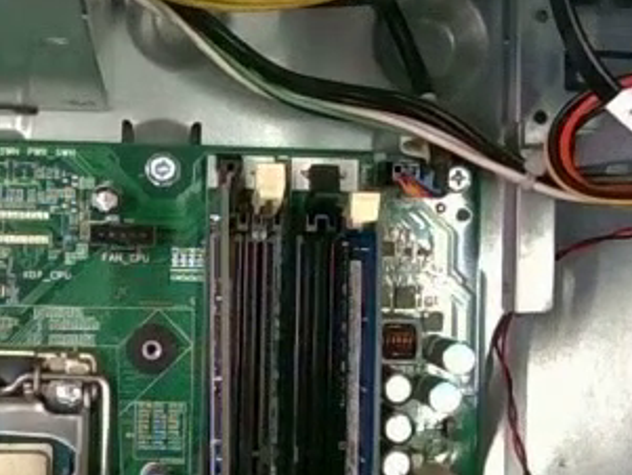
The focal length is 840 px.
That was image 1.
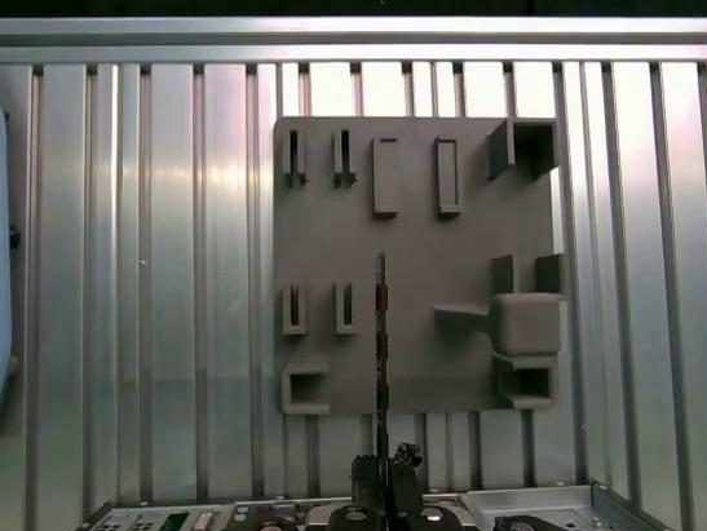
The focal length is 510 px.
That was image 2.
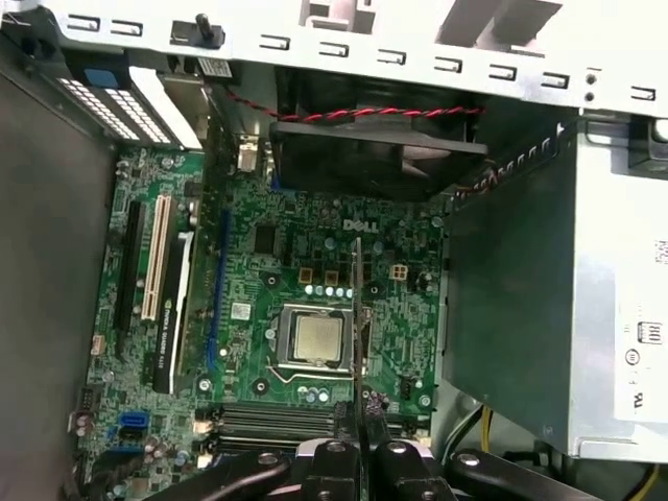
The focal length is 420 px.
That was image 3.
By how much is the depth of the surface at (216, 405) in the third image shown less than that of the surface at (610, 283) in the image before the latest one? 10.2 centimetres
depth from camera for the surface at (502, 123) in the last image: 20.4 centimetres
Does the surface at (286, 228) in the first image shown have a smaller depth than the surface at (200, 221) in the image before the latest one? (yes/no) Yes
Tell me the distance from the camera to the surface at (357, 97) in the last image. 16.6 centimetres
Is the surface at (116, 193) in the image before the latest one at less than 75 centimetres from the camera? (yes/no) Yes
